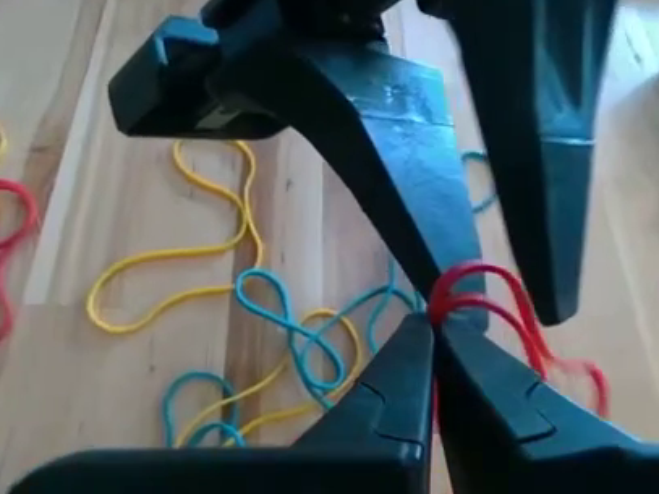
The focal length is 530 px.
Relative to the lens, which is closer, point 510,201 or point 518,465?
point 518,465

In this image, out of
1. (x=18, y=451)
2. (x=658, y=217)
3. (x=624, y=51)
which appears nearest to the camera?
(x=18, y=451)

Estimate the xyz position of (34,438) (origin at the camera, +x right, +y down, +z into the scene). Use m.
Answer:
(-0.114, 0.075, 0.218)

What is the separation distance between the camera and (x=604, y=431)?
58 mm

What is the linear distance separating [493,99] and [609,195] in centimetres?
27.3

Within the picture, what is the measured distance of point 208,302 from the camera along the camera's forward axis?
253 millimetres

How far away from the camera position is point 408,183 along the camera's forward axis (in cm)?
11.3

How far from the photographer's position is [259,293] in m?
0.257

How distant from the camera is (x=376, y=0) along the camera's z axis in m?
0.119

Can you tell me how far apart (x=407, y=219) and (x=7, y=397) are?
0.640 feet

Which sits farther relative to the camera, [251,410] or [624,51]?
[624,51]

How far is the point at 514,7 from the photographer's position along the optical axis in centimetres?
8.3

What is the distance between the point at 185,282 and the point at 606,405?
0.217 metres

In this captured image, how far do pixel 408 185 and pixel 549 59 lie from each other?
0.126 feet

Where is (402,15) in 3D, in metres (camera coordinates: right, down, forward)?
(0.052, -0.165, 0.369)

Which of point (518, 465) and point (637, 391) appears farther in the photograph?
point (637, 391)

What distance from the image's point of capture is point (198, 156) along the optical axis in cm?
29.0

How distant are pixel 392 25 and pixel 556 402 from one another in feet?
1.132

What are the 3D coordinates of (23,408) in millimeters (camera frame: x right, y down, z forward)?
(-121, 64, 223)

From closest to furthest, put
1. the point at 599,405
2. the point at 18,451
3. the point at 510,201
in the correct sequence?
1. the point at 510,201
2. the point at 18,451
3. the point at 599,405

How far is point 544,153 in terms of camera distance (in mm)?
88

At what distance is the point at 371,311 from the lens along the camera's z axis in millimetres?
260
